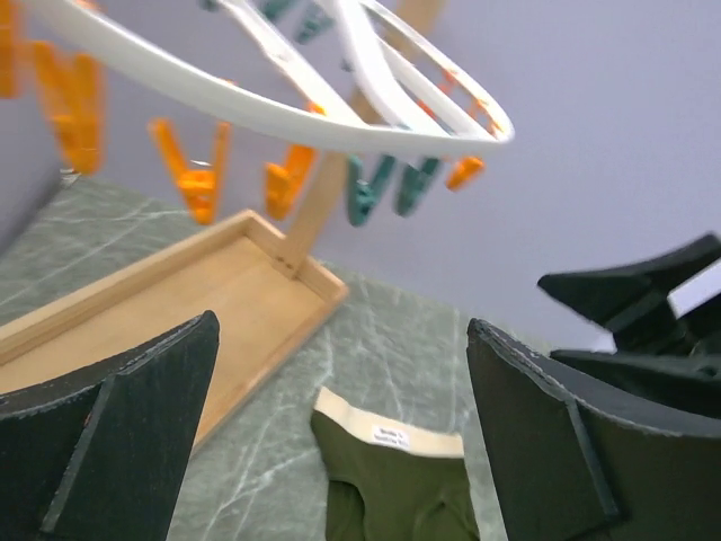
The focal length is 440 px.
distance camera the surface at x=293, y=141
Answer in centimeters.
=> 20.6 cm.
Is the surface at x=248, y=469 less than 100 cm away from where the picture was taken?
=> Yes.
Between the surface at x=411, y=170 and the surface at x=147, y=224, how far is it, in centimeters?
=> 56.5 cm.
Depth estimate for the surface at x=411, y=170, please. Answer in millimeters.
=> 323 mm.
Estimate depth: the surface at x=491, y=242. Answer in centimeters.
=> 87.8 cm.
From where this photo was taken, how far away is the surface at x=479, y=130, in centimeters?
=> 33.9 cm.
